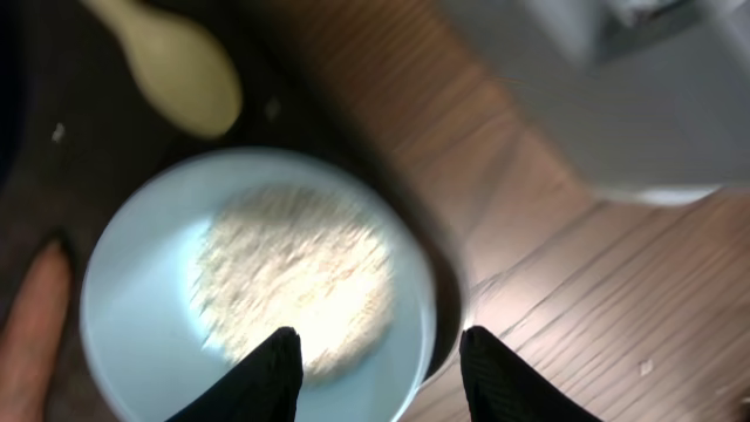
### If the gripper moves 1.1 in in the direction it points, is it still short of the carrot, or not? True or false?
true

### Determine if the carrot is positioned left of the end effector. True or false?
true

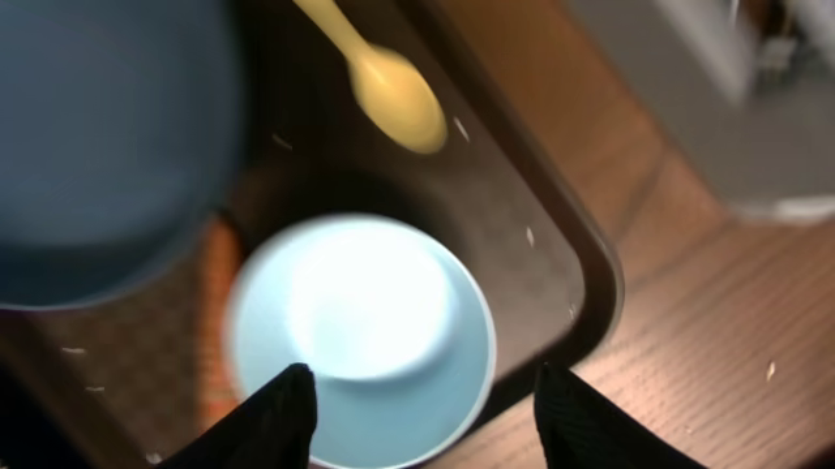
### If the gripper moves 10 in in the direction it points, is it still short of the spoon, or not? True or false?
false

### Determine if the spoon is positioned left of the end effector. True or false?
true

